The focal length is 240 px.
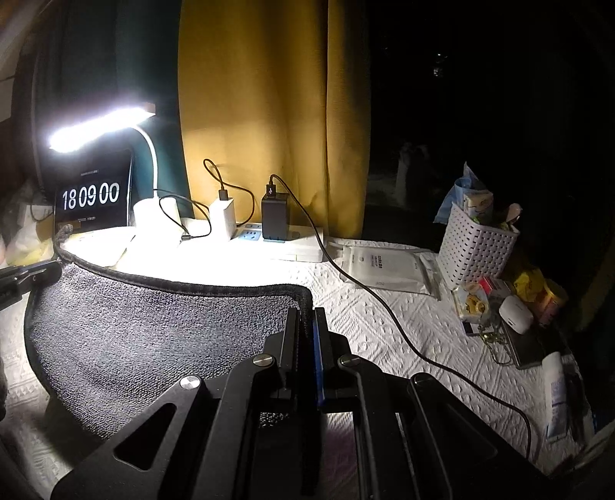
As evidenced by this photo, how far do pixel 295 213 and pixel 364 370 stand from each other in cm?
35.2

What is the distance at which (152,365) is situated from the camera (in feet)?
0.329

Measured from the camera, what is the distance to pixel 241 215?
42.2 cm

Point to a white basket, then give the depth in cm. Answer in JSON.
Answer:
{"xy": [477, 246], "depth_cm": 26.9}

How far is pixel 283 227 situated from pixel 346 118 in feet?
0.610

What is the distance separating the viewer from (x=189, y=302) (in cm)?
14.1

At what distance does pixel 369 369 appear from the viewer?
7.0cm

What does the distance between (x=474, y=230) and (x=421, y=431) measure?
0.303 meters

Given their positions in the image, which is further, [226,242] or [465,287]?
[226,242]

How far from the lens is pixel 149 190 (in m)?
0.395

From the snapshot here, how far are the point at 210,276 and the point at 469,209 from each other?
38.1 centimetres

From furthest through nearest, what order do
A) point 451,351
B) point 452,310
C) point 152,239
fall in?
point 152,239, point 452,310, point 451,351

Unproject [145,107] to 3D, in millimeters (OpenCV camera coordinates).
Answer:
(-160, -144, 164)

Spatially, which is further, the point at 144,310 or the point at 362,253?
the point at 362,253

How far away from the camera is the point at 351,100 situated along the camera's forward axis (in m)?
0.268

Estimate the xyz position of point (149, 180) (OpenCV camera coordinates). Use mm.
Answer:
(-313, -143, 387)

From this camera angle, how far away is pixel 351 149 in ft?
1.048

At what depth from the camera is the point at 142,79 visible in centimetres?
27.0
